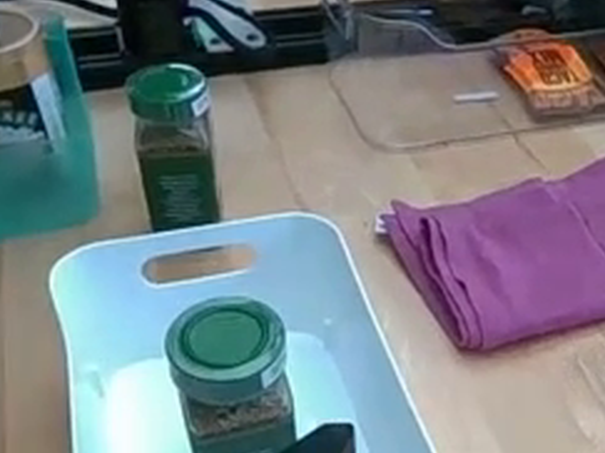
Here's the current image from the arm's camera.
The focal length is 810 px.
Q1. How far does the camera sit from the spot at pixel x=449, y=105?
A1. 60.7 centimetres.

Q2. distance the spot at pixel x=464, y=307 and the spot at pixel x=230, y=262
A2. 13.2 centimetres

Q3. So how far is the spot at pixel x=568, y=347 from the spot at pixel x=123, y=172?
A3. The distance is about 33.3 centimetres.

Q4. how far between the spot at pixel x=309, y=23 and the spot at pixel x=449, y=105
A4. roughly 19.9 centimetres

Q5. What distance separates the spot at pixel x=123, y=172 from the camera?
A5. The depth is 60.2 centimetres.

